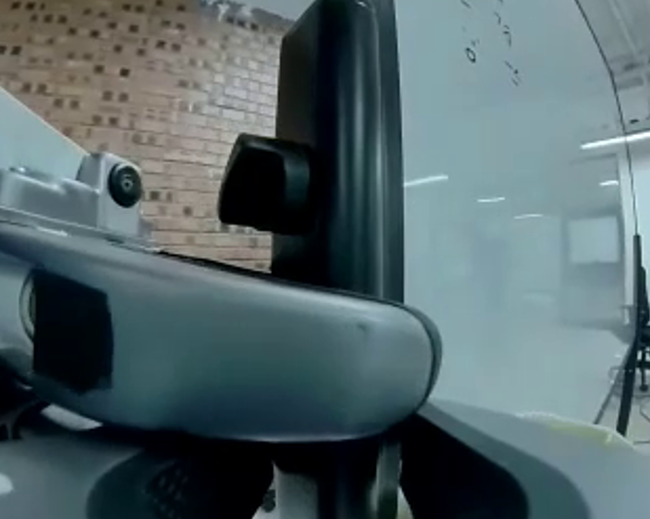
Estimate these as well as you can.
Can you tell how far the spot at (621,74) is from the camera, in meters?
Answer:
1.764m
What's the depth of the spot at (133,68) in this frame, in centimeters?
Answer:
101.1cm
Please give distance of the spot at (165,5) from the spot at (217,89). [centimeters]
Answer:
45.9cm
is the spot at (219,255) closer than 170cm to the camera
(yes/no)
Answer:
yes
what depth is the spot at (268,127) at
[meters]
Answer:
1.300m
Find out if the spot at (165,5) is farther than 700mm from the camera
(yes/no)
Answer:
yes
